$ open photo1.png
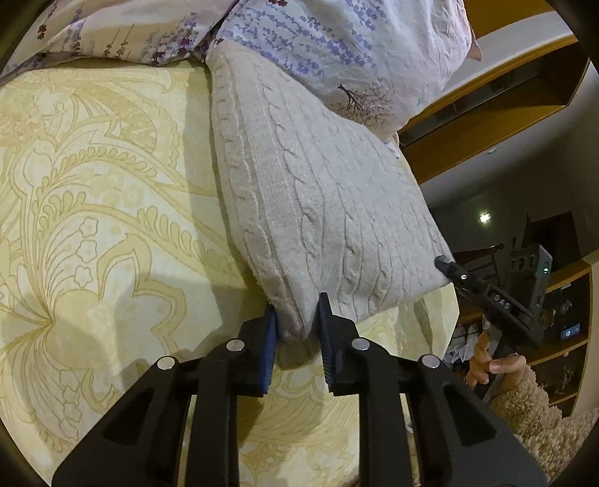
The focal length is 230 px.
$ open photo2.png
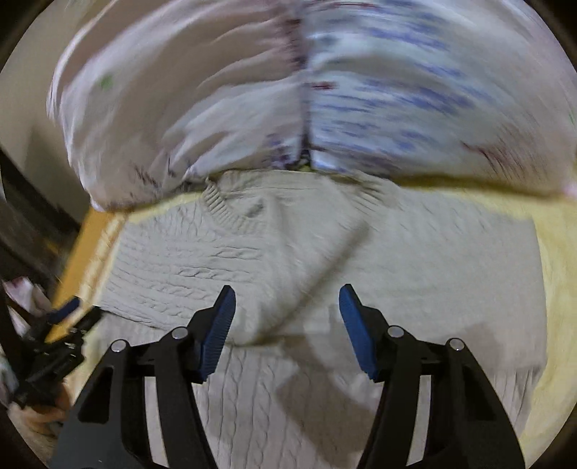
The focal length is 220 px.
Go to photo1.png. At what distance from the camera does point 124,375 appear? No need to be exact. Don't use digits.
Seven centimetres.

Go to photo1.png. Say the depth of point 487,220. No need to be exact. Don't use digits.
Two hundred ninety-one centimetres.

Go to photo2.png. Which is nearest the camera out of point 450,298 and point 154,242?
Point 450,298.

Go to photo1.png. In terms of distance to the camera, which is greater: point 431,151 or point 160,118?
Point 431,151.

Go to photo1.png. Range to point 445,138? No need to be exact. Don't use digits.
One hundred thirty-two centimetres.

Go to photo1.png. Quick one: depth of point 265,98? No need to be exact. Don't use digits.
Thirteen centimetres.

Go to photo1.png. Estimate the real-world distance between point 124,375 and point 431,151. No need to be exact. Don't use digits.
One hundred ninety-one centimetres.

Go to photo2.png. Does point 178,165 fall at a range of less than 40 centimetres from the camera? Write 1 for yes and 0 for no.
1

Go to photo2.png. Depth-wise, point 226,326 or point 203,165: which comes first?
Point 226,326.

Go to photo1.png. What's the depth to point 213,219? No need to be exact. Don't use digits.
Thirteen centimetres.

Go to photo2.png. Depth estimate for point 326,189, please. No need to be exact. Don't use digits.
Twenty-one centimetres.

